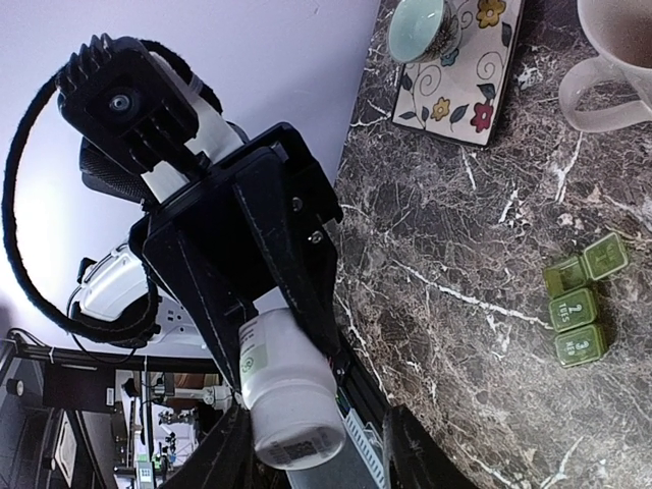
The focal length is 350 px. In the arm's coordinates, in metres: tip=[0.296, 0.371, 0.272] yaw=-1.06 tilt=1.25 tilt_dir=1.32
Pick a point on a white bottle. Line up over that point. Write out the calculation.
White bottle: at (286, 376)
Where the gripper would land: (317, 422)
Gap right in the image ≈ 0.002 m
Gap up in the image ≈ 0.015 m
Image right, in the arm's axes = (cos(yaw), sin(yaw)) = (cos(-1.06), sin(-1.06)) = (0.489, -0.872)
Image up, in the arm's axes = (-sin(yaw), cos(yaw)) = (0.872, 0.489)
Move = gap right × image right + gap up × image up = 0.002 × (0.489, -0.872) + 0.015 × (0.872, 0.489) = (0.014, 0.006) m
Goal = tip + move = (0.296, 0.371) + (0.014, 0.006) = (0.310, 0.377) m
Distance to move = √(0.014² + 0.006²) = 0.015 m
Lined up already (within 0.02 m)? 0.015 < 0.02, so yes
